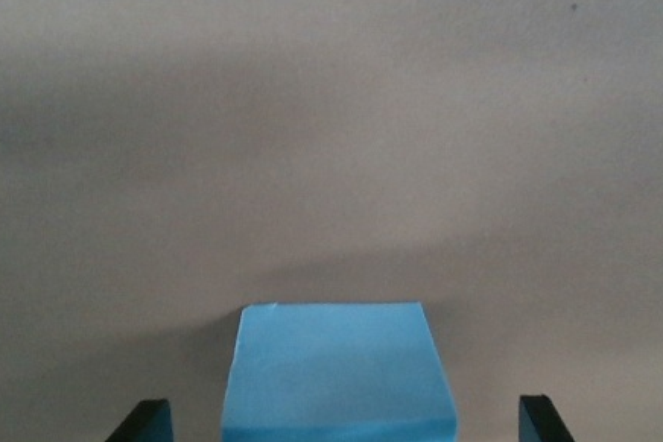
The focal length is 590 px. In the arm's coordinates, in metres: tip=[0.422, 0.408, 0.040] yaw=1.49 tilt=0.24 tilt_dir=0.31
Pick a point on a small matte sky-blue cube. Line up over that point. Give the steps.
Small matte sky-blue cube: at (336, 433)
Where the gripper would land: (346, 407)
Offset right in the image ≈ -0.003 m
Offset up in the image ≈ 0.008 m (measured in the arm's xy plane; from this camera angle, the point appears below the landing spot)
Image right, in the arm's axes = (cos(yaw), sin(yaw)) = (cos(1.49), sin(1.49)) = (0.081, 0.997)
Image up, in the arm's axes = (-sin(yaw), cos(yaw)) = (-0.997, 0.081)
Move = offset right × image right + offset up × image up = -0.003 × (0.081, 0.997) + 0.008 × (-0.997, 0.081) = (-0.008, -0.002) m
Target = tip + move = (0.422, 0.408) + (-0.008, -0.002) = (0.414, 0.406) m
Length of the move = √((-0.008)² + (-0.002)²) = 0.008 m
Lined up to begin with (within 0.02 m)? 0.008 < 0.02, so yes
